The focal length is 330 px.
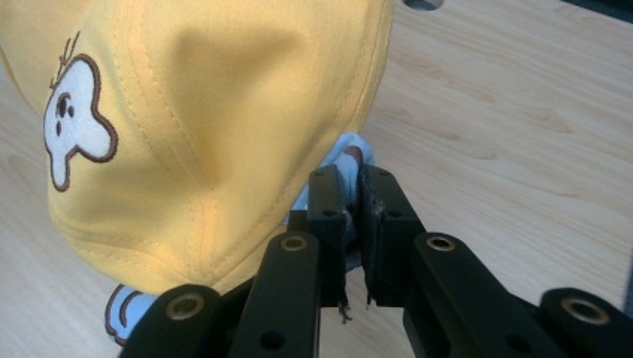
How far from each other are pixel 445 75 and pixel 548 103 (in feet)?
0.31

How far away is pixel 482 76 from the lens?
1.020 feet

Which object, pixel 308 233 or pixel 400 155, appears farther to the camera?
pixel 400 155

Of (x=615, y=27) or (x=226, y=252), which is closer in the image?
(x=226, y=252)

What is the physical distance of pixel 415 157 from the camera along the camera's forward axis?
0.874 feet

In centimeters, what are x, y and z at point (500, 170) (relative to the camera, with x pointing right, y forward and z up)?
(15.0, 26.0, 0.7)

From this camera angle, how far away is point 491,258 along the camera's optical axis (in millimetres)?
227

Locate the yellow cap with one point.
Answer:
[208,112]

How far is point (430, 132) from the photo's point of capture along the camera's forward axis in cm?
27.9

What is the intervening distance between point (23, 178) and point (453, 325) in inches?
12.74

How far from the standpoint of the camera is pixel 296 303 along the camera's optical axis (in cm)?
5.6

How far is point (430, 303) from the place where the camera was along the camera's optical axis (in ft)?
0.20

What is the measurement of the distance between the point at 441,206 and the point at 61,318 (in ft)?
0.88

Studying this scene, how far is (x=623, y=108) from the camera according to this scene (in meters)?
0.29

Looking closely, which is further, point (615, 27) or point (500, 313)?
point (615, 27)

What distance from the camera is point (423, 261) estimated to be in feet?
0.22

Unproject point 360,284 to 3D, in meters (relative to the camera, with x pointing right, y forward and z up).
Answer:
(0.031, 0.222, -0.072)

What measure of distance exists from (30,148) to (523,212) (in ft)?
1.30
